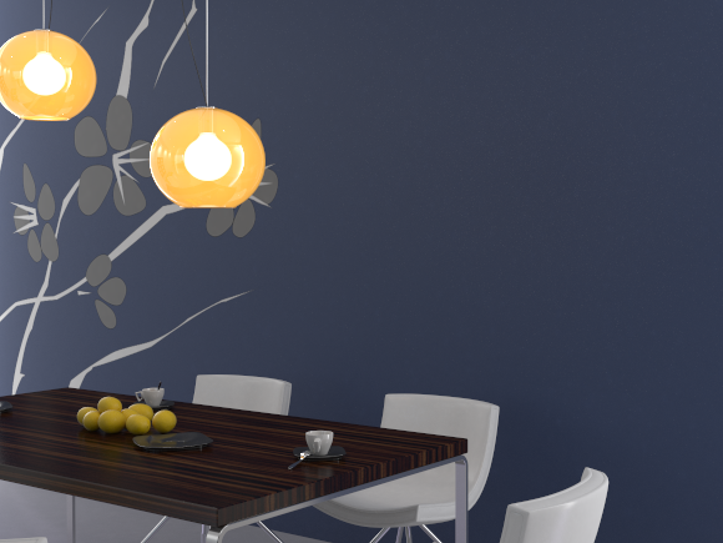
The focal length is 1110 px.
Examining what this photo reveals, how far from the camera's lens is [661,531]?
4.18 metres

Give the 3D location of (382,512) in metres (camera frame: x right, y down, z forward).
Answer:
(0.07, 0.84, 3.85)

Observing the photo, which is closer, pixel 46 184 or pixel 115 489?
pixel 115 489

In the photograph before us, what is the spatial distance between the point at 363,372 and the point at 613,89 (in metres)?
1.71

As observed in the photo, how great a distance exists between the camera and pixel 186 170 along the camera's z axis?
10.8ft

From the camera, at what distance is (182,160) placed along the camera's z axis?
3.30 metres

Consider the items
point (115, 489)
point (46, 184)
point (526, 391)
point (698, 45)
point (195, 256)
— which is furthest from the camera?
point (46, 184)

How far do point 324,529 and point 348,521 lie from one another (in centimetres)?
133

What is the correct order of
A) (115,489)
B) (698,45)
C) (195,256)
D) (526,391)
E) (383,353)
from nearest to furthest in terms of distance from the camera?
(115,489) → (698,45) → (526,391) → (383,353) → (195,256)

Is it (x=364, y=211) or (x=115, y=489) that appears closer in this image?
(x=115, y=489)

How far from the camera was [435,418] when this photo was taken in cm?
433

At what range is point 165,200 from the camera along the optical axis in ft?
19.1

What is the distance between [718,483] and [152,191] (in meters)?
3.27

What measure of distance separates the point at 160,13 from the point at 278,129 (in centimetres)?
106

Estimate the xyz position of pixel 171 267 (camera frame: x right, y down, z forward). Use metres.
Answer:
(-0.99, -0.02, 5.81)

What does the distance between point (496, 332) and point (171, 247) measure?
2004mm

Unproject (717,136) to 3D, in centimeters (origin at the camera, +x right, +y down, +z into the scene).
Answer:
(130, -49, 400)

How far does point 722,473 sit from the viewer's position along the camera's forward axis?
4029 mm

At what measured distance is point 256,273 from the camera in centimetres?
544

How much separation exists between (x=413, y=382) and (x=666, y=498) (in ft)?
4.01

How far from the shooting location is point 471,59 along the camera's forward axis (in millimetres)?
4638

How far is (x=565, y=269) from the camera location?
4.40 m
